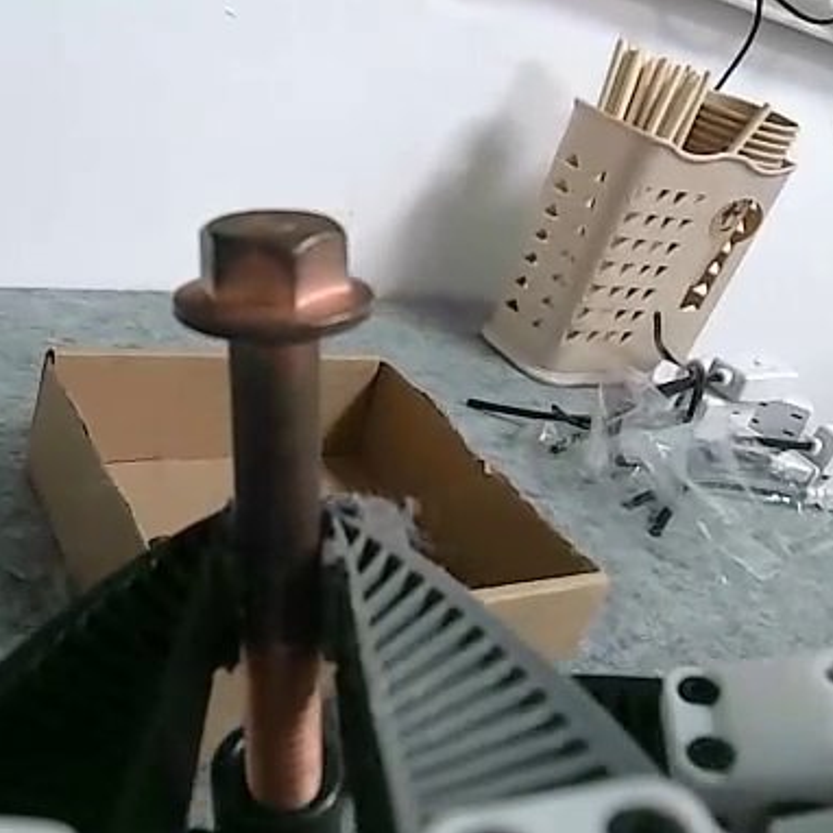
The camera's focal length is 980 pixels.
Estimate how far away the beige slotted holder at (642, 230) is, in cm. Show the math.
Physical span ≈ 15.5 cm
Edge pixels: (583, 383), (679, 149)
Span in pixels = √((679 − 583)² + (383 − 149)²) = 253 px
Depth = focal length × physical span / span in pixels = 980 × 15.5 / 253 = 60.0 cm
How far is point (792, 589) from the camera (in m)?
0.471
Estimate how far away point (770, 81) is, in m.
0.735
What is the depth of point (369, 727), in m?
0.089
